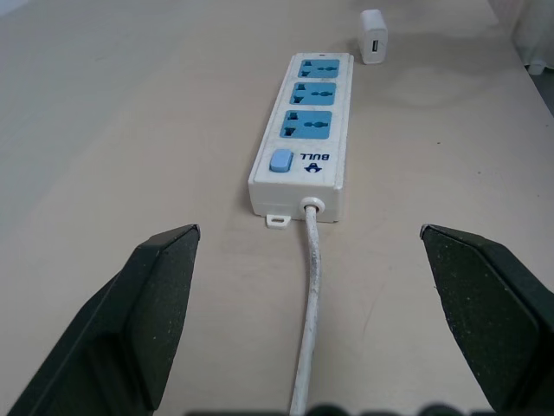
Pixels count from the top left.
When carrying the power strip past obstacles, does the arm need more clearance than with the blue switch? yes
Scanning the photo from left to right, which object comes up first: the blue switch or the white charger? the blue switch
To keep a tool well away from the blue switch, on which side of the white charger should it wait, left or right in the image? right
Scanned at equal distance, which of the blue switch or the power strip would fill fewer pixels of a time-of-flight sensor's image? the blue switch
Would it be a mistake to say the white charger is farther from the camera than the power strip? no
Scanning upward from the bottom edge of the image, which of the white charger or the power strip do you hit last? the white charger
